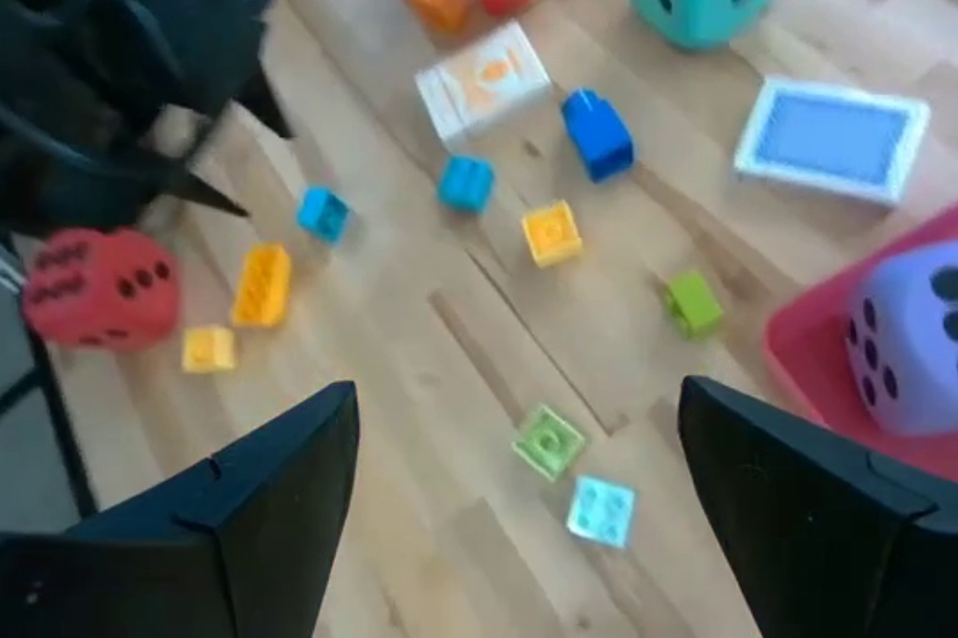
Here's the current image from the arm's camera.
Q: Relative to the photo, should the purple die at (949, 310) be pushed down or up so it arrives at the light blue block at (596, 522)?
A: Down.
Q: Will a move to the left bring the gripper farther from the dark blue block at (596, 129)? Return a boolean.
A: True
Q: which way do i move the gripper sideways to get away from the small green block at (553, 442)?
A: Left.
